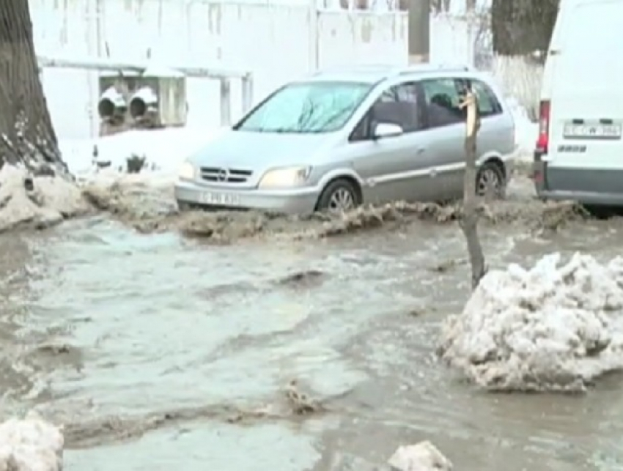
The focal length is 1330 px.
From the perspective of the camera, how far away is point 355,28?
26.2m

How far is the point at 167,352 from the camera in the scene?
25.9 feet

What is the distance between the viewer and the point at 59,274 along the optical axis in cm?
1055

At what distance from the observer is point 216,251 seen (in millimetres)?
11438

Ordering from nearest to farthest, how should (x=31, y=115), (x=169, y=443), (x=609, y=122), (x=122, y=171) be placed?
1. (x=169, y=443)
2. (x=609, y=122)
3. (x=31, y=115)
4. (x=122, y=171)

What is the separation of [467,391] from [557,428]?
69 cm

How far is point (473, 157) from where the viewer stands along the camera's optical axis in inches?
321

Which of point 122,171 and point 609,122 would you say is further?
point 122,171

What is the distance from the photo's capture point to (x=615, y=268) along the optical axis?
305 inches

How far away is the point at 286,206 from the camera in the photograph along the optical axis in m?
12.3

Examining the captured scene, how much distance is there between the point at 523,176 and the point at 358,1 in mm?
19969

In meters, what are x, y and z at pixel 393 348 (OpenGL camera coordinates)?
(0.49, -0.67, -7.89)

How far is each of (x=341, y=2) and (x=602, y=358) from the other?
94.5 ft

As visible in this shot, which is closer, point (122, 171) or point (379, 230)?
point (379, 230)

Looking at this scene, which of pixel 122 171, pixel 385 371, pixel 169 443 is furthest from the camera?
pixel 122 171

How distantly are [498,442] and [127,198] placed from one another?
877cm

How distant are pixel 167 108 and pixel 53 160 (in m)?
6.88

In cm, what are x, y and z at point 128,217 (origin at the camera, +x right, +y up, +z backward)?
(-181, 17, -1313)

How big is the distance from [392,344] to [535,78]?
14.6 meters

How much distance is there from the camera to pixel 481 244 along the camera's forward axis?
11.8 meters

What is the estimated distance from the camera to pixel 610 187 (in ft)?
40.5

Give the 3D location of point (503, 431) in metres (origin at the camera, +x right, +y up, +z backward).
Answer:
(0.91, -0.93, -6.27)

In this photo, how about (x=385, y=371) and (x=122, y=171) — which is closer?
(x=385, y=371)
